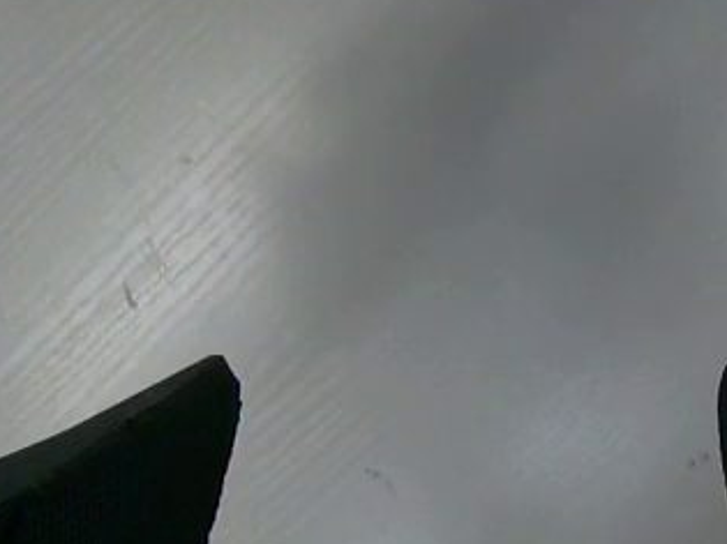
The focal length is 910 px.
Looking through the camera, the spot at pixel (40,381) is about 12.6 in away.
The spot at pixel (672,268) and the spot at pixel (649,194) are 1.1 in apart.
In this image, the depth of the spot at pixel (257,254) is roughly 12.3 in.
